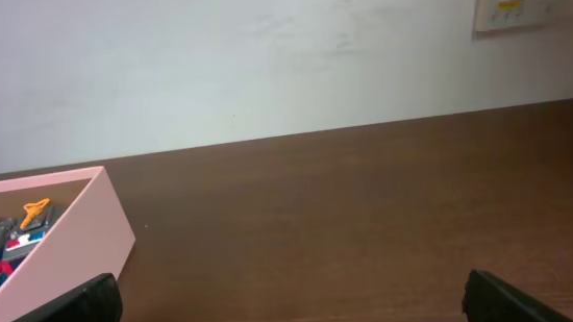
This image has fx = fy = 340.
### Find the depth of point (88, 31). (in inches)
About 21.3 inches.

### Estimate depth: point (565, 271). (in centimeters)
29.7 centimeters from the camera.

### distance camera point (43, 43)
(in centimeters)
I'd say 54.5 centimeters.

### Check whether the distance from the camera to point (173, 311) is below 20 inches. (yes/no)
Yes.

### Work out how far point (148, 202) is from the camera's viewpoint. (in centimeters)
I'd estimate 48.1 centimeters.

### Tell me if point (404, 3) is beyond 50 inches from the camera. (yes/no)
No.

